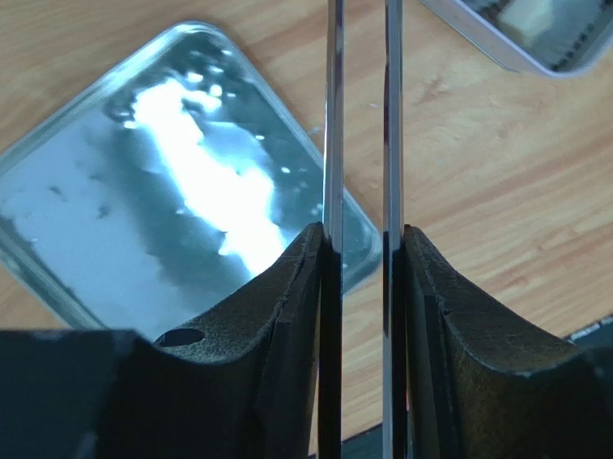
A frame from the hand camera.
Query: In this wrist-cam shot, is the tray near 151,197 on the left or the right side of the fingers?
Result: left
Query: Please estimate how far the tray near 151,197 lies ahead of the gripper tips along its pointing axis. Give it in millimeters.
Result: 107
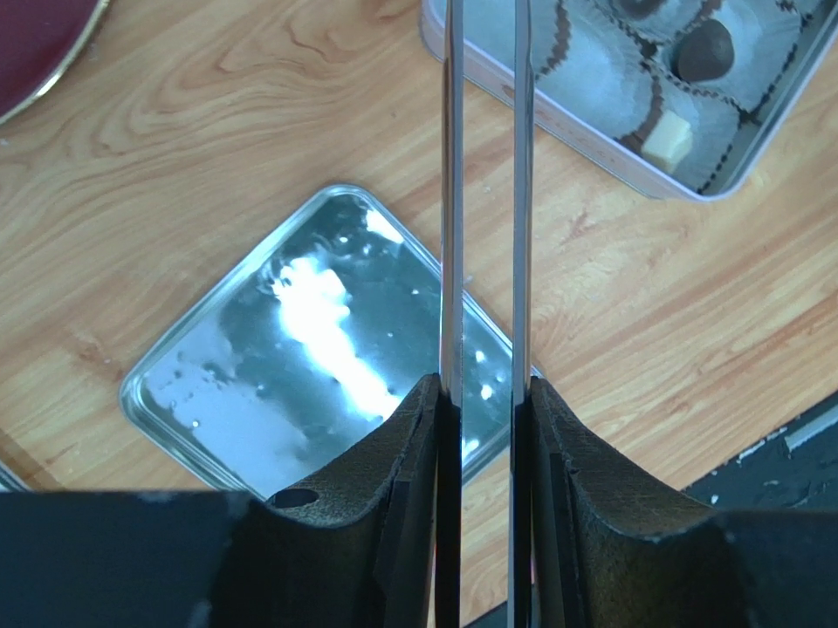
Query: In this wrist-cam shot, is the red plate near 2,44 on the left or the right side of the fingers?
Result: left
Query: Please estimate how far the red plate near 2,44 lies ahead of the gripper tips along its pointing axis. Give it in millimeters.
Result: 187
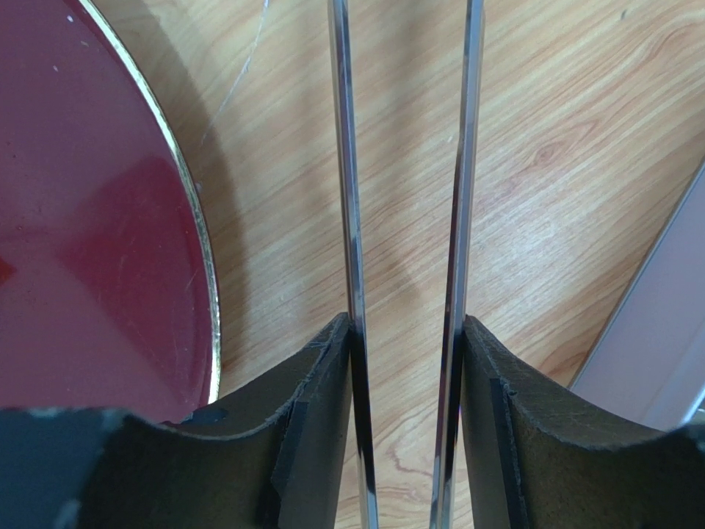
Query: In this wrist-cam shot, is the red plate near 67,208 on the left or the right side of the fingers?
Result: left
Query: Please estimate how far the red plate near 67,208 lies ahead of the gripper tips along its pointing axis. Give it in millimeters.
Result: 37
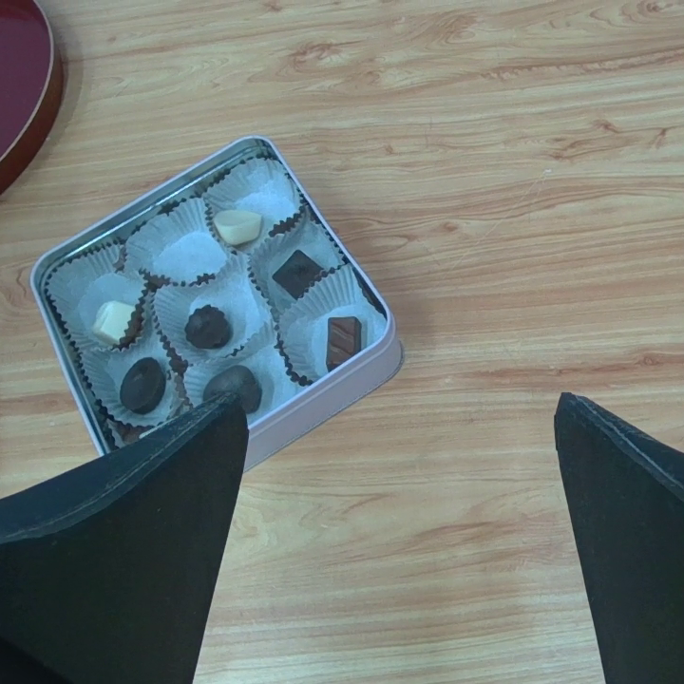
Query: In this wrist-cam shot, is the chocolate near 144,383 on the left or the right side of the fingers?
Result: left
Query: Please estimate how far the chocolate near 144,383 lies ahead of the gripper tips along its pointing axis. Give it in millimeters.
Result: 148
